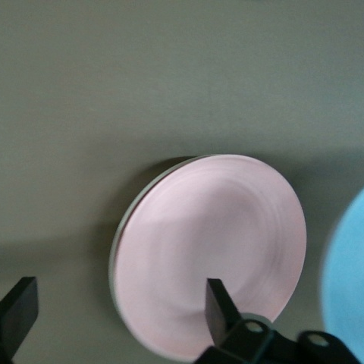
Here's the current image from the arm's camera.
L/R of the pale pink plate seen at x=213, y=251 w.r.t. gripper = right
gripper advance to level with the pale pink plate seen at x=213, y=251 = 12 cm
